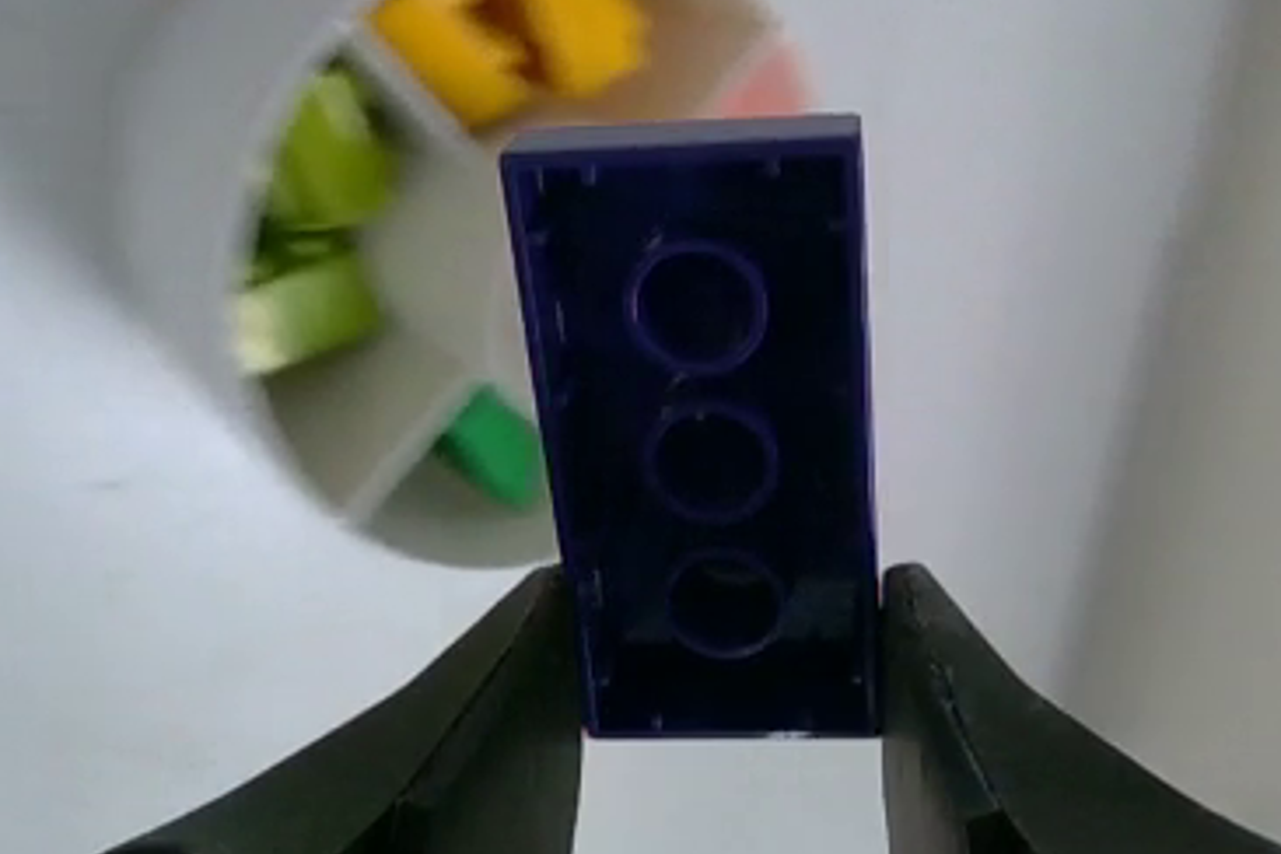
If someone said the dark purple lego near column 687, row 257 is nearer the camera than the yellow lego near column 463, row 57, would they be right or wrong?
Right.
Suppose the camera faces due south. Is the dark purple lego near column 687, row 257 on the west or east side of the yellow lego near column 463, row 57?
West.
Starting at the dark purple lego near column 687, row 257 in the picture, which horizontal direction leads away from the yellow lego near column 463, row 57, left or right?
Right.
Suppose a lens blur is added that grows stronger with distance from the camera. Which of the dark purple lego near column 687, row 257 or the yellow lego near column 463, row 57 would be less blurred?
The dark purple lego.
